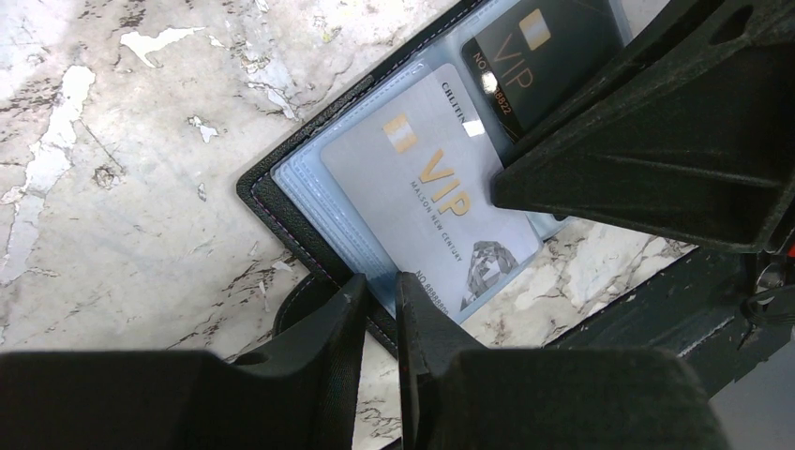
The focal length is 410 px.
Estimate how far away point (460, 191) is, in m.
0.151
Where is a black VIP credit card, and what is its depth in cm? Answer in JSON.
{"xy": [542, 49], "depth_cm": 14.9}
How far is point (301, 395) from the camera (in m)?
0.050
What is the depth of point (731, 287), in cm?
26.2
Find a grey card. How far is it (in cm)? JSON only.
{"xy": [412, 163], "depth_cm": 14.1}
